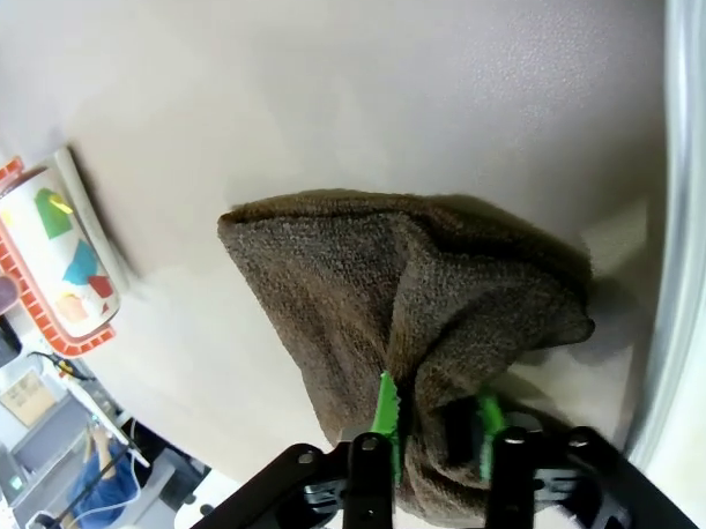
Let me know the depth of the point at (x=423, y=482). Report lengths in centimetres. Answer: around 14.7 centimetres
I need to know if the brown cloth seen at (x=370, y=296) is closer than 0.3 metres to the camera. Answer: yes
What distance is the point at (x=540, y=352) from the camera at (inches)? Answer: around 5.0 inches
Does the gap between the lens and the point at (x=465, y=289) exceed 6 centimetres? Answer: yes
